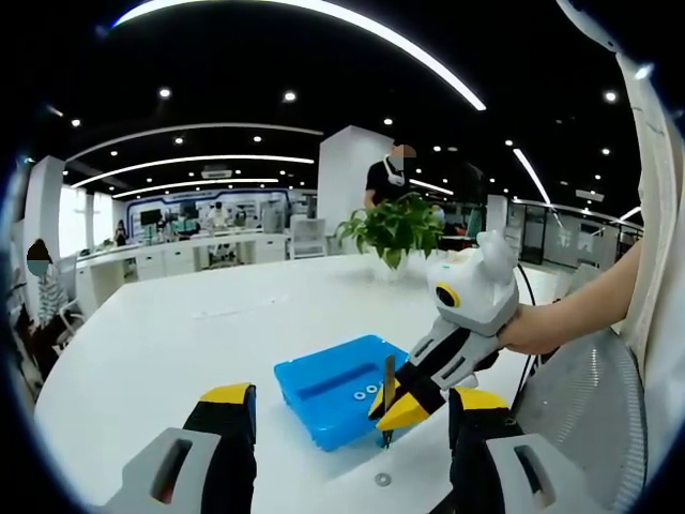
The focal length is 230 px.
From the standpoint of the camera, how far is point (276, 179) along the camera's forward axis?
4.716m

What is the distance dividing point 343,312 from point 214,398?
49.0 cm

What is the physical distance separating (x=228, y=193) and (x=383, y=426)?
5.602 m

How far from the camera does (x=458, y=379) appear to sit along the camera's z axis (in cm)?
15.9

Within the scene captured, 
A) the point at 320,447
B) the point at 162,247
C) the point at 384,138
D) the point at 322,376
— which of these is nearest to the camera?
the point at 320,447

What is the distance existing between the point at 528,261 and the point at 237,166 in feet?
24.539

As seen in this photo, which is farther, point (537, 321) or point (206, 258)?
point (206, 258)

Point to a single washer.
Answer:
(382, 479)

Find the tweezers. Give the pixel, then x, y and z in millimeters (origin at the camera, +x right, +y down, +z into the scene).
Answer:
[387, 394], at (29, 104, 184)

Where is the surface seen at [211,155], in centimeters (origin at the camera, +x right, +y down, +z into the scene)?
(-306.7, -262.0, 354.4)

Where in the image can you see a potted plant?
(397,230)

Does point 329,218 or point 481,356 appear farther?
point 329,218

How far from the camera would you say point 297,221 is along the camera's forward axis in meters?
2.851

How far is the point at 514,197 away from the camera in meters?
4.556

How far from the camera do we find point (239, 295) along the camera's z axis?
64.1 cm

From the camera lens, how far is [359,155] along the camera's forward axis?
2961 mm

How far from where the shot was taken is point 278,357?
1.182 feet

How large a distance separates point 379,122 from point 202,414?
3797mm

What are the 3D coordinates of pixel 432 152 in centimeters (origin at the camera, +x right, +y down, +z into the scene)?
(150.0, -246.4, 372.4)

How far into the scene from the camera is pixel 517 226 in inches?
180.08
